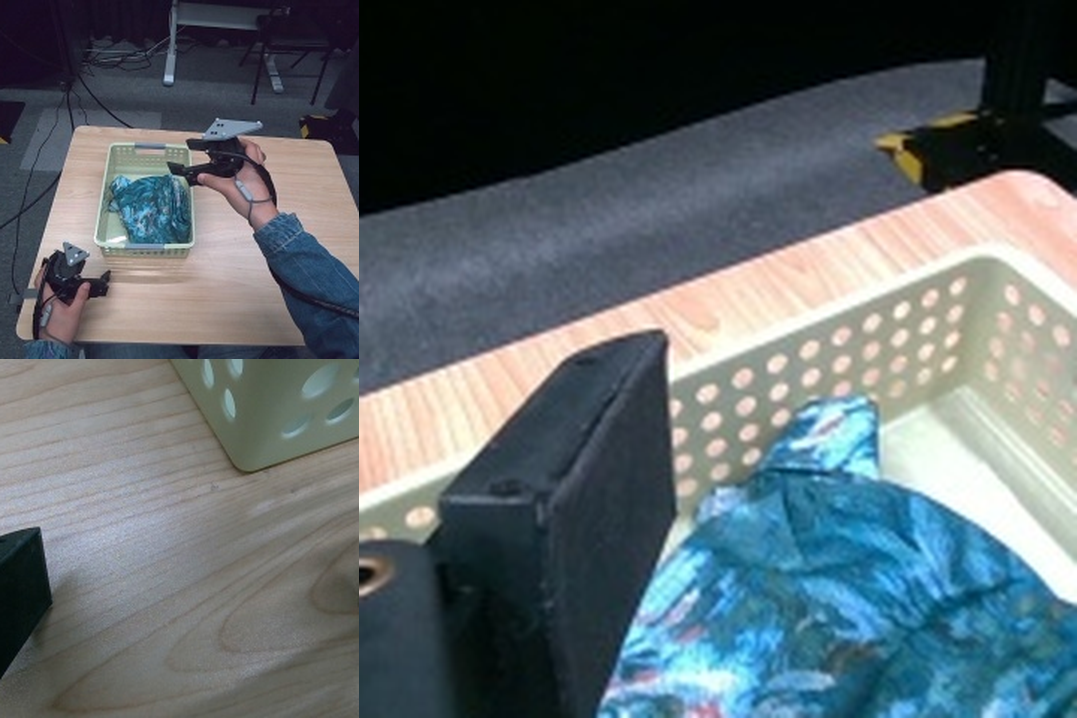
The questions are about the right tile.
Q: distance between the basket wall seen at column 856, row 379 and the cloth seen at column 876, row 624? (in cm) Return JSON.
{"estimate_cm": 12.2}

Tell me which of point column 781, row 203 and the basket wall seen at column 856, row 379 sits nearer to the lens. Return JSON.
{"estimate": "basket wall seen at column 856, row 379"}

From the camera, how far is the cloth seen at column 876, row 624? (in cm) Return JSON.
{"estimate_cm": 27.1}

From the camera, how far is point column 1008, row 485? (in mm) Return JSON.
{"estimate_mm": 370}

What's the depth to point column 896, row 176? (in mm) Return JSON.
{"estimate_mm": 1600}

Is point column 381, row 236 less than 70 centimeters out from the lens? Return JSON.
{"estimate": false}

